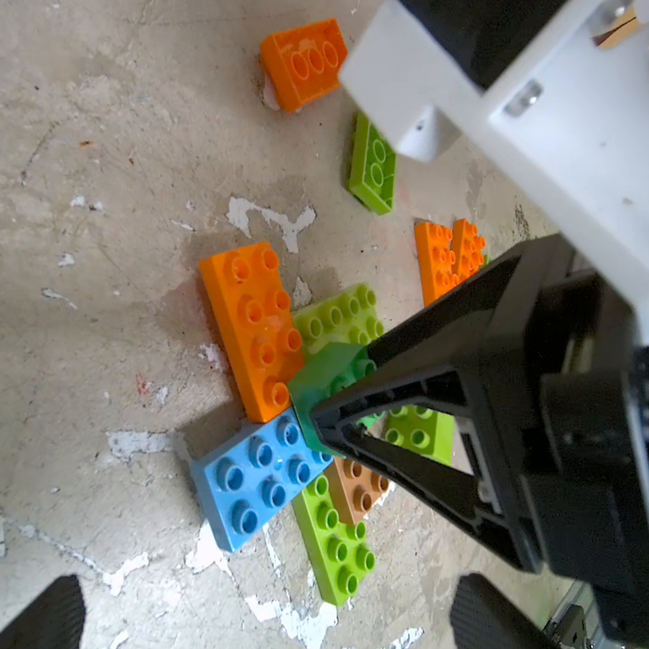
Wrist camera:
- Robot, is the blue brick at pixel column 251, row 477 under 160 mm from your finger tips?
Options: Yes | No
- Yes
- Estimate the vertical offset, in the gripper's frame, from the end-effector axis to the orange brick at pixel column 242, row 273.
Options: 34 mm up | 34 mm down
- 34 mm up
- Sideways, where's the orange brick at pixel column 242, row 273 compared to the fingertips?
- 13 mm left.
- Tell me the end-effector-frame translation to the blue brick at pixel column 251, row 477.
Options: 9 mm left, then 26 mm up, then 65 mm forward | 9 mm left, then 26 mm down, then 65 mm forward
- 9 mm left, then 26 mm down, then 65 mm forward
